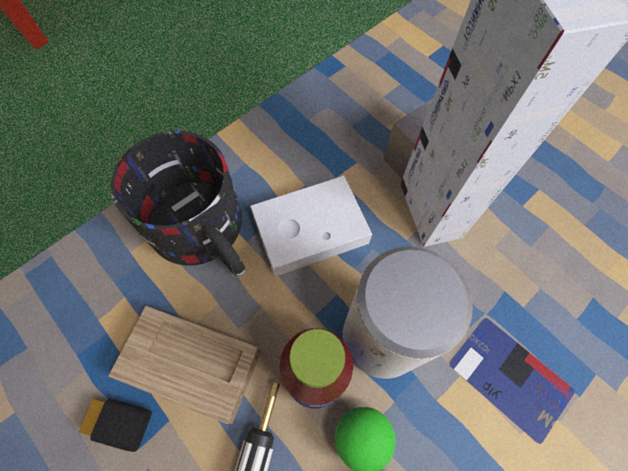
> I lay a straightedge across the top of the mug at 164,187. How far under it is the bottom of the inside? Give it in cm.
7
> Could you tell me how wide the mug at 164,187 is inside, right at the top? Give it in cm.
8
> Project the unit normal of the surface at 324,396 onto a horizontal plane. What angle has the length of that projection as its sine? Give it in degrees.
67
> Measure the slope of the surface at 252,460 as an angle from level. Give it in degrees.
8
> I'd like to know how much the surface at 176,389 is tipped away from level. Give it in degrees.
0
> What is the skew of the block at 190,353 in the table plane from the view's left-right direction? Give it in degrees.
20
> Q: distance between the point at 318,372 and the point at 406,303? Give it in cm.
6
